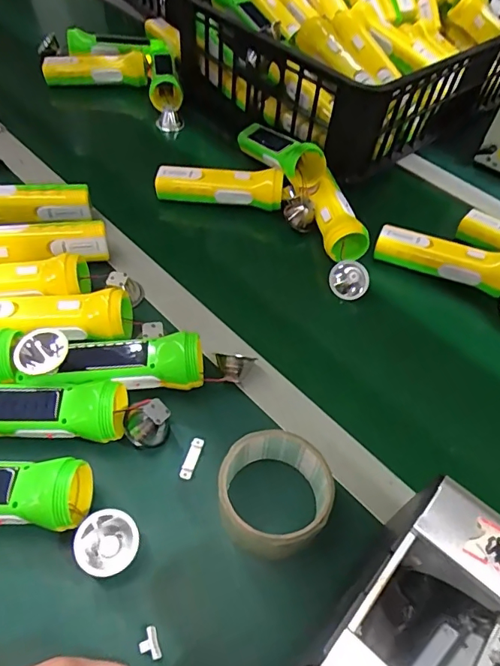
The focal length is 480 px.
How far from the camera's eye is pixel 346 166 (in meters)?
0.69

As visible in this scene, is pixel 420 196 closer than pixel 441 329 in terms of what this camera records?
No

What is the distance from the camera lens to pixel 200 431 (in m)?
0.43

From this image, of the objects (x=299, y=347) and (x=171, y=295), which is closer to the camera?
(x=171, y=295)

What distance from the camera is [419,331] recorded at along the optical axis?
2.187ft

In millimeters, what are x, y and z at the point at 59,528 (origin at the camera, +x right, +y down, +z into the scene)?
(-141, 145, 354)

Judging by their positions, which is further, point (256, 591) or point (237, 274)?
point (237, 274)

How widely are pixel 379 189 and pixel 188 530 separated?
1.842 ft

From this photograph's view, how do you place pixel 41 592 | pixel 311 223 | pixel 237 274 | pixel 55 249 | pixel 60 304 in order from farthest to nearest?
pixel 237 274
pixel 311 223
pixel 55 249
pixel 60 304
pixel 41 592

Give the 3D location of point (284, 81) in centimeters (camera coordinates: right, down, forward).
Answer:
(4.7, -34.5, 65.2)

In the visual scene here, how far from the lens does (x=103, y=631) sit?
33.7cm

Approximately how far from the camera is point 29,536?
0.37 metres

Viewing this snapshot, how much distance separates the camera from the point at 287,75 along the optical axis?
2.110 ft

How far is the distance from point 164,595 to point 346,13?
29.90 inches

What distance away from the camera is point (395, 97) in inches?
23.82

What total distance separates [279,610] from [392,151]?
62.4cm

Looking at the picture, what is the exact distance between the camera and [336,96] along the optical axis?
603mm

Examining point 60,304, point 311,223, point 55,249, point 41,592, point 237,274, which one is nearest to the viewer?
point 41,592

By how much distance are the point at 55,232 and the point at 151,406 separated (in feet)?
0.80

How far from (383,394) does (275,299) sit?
0.749 ft

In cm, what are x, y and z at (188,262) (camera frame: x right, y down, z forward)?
(-9.1, -10.3, 70.1)

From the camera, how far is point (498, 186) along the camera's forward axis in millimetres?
739

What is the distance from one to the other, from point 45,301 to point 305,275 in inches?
13.89
